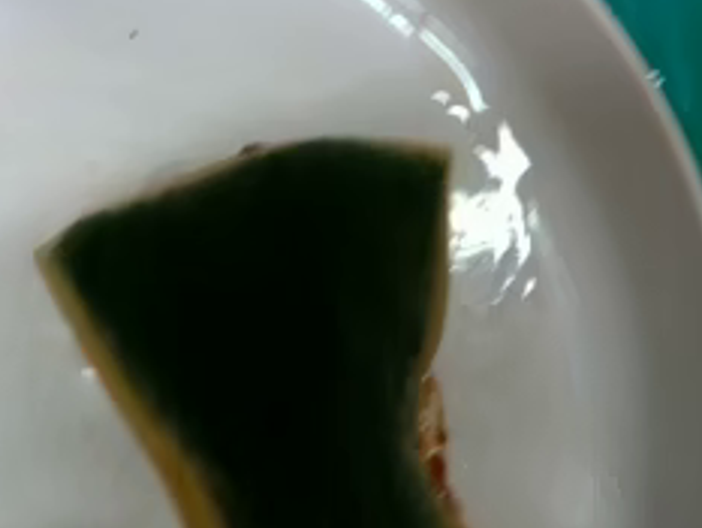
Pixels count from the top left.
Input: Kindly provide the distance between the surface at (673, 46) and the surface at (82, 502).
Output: Just about 11.0 cm.
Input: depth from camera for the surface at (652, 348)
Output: It's about 14.5 cm away.
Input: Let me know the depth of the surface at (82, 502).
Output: The camera is 14.2 cm from the surface at (82, 502).
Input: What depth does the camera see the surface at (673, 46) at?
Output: Somewhere near 15.1 cm.
